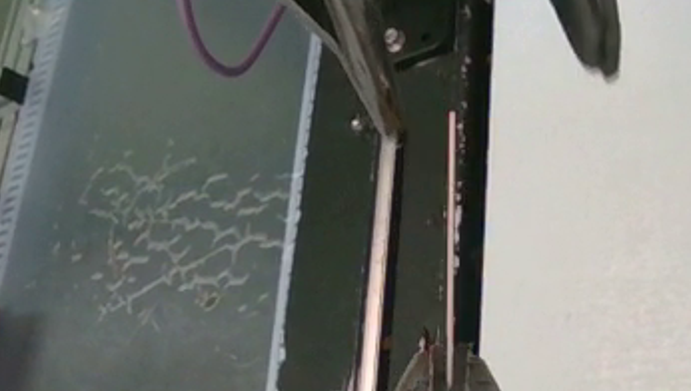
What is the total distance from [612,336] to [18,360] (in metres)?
0.491

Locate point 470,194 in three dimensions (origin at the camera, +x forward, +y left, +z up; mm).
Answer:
(462, -68, 0)

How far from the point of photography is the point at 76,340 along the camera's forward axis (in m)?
0.647

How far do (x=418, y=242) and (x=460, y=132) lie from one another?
66mm

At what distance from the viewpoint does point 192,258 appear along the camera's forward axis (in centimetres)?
59.3

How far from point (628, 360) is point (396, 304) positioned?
139mm

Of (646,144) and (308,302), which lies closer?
(646,144)

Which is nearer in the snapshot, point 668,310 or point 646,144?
point 668,310

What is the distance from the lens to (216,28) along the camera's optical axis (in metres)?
0.688

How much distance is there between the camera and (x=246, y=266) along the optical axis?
55.2cm

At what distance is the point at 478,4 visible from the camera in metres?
0.515

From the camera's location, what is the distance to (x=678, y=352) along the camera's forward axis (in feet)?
1.146

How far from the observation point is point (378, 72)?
15.9 cm

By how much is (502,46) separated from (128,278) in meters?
0.316

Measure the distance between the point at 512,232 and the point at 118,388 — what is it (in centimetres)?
30.5

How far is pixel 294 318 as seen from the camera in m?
0.506

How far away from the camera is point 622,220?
394 mm

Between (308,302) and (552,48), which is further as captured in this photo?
(308,302)

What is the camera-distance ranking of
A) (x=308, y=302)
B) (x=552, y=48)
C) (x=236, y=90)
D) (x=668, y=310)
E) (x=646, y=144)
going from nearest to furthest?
1. (x=668, y=310)
2. (x=646, y=144)
3. (x=552, y=48)
4. (x=308, y=302)
5. (x=236, y=90)

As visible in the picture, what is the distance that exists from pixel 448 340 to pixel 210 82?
0.317 meters

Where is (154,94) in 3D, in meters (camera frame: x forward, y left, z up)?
(0.711, 0.146, 0.077)

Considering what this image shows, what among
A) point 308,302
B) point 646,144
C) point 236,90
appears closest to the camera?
point 646,144

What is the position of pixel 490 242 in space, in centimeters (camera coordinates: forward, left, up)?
(43.9, -7.5, -2.4)
